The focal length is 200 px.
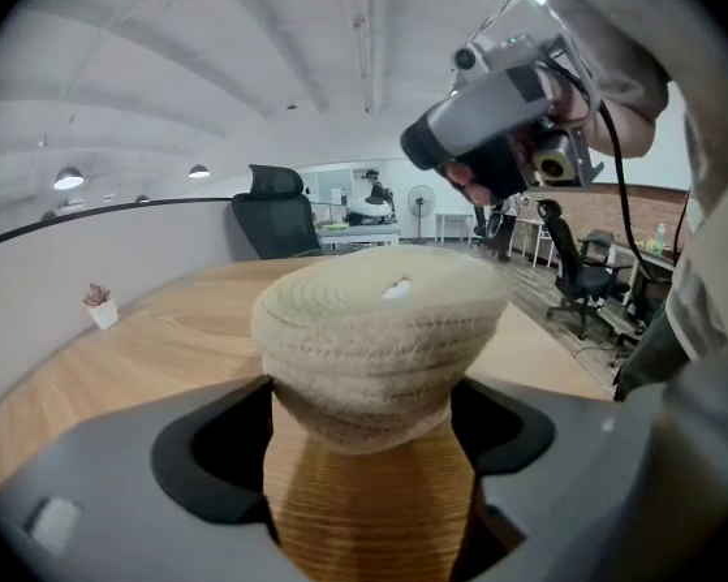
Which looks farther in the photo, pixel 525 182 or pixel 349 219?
pixel 349 219

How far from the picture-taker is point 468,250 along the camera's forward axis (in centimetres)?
395.4

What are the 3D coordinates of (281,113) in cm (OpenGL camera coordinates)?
(-218.5, 464.9, -386.1)

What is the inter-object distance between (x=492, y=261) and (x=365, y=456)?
3915 millimetres

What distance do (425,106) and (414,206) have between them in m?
2.686

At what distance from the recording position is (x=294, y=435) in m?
0.113

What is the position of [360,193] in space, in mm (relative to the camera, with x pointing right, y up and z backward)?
(-114, 2698, -5060)

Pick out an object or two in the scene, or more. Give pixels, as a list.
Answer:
- lid (378, 324)

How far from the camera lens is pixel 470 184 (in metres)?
0.137

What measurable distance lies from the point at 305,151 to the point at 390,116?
2.393 meters

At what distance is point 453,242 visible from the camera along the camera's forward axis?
15.617 feet

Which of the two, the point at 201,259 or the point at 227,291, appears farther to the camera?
the point at 201,259

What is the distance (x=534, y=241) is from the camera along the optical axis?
3018mm

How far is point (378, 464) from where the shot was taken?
95mm

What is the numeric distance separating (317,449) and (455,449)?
8.6 cm

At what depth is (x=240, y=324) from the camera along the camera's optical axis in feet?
0.799

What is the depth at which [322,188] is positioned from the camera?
5.055m

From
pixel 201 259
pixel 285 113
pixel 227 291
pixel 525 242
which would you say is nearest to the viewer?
pixel 227 291
